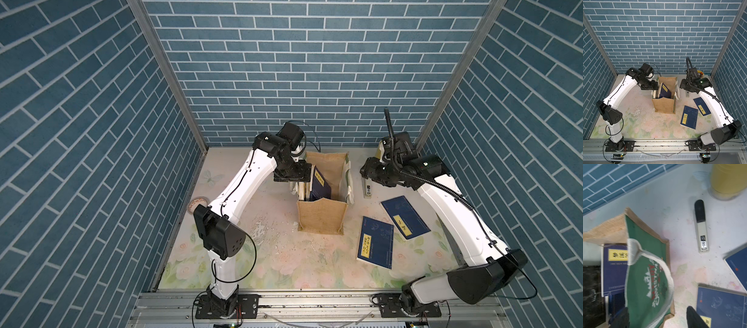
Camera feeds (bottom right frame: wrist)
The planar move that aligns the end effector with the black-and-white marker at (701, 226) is 0.14m to the right and 0.01m up.
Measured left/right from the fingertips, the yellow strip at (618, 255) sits 0.11m to the left.
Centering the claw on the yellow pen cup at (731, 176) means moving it 0.18m to the right and 0.13m up.
